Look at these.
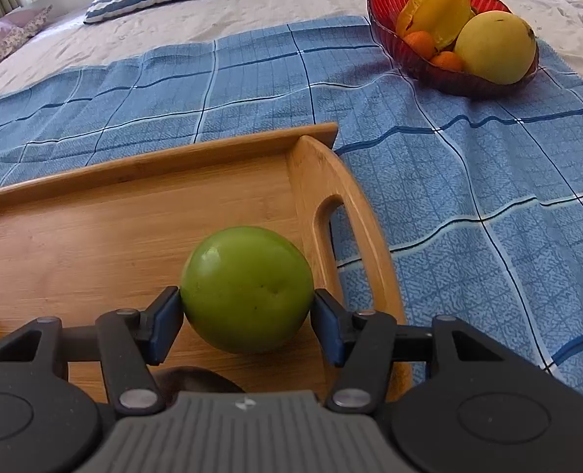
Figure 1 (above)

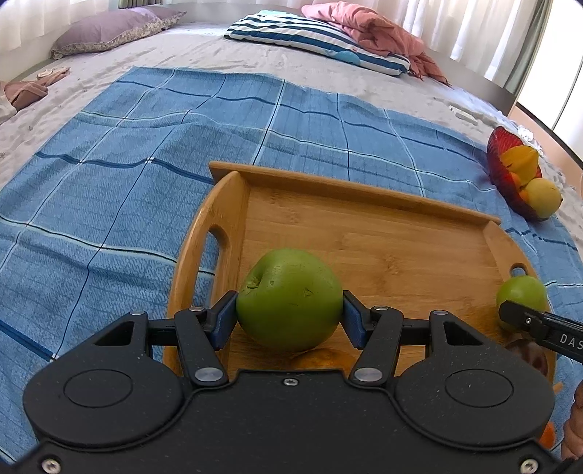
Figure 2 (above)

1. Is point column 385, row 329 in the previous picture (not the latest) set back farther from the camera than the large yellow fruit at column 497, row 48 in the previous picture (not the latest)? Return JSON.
{"answer": false}
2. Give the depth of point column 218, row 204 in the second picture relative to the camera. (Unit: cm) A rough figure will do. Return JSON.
{"answer_cm": 20}
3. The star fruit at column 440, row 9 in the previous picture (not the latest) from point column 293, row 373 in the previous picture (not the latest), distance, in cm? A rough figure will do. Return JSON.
{"answer_cm": 39}
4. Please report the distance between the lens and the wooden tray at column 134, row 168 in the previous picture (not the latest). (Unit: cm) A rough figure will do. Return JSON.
{"answer_cm": 27}
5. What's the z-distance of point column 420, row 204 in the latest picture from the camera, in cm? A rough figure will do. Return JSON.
{"answer_cm": 28}
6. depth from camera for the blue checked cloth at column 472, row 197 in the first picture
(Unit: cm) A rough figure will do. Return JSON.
{"answer_cm": 23}
